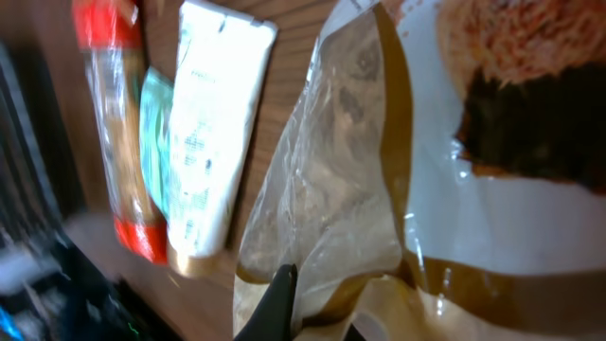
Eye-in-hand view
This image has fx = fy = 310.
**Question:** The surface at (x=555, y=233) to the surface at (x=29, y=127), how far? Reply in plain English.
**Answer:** That's roughly 69.7 centimeters.

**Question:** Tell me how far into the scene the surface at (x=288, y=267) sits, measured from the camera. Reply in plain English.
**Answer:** The camera is 8.9 centimeters from the surface at (x=288, y=267).

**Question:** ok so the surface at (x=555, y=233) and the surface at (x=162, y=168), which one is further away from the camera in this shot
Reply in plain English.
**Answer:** The surface at (x=162, y=168) lies farther out.

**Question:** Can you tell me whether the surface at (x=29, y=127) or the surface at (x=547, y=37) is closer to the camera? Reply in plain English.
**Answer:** Should be the surface at (x=547, y=37).

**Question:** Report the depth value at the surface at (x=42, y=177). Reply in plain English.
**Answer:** Looks like 54.6 centimeters.

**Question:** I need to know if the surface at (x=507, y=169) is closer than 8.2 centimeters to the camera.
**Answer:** No.

